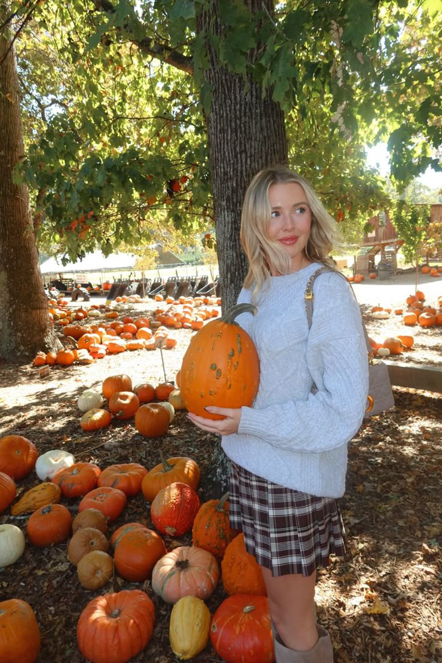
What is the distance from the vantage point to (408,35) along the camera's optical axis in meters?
7.53

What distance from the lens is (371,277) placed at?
24.2 m

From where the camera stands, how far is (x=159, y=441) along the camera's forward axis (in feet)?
14.5

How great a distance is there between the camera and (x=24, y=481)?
12.7 feet

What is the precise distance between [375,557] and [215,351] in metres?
1.95

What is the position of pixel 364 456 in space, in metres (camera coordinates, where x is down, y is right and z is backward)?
(1.19, 1.36, -3.95)

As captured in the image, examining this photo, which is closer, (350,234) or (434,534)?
(434,534)

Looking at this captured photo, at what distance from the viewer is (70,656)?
2174mm

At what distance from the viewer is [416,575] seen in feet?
8.34

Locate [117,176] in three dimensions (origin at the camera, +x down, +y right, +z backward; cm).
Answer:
(-143, -96, -386)

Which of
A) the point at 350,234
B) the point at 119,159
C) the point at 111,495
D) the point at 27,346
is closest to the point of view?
the point at 111,495

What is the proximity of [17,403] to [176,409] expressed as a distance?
2.46 metres

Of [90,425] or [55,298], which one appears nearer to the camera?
[90,425]

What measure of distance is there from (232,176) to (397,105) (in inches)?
85.5

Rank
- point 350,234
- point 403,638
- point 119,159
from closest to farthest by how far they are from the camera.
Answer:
1. point 403,638
2. point 119,159
3. point 350,234

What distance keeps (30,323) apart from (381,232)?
2692 cm

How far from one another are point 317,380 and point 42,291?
767cm

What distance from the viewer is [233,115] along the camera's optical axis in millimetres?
2941

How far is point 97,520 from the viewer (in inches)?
114

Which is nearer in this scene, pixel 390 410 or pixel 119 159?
pixel 119 159

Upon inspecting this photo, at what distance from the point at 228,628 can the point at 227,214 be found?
254cm

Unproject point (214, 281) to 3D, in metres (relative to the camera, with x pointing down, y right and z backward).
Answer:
(-2.20, -0.31, -18.45)

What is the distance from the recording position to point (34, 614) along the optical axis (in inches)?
89.4
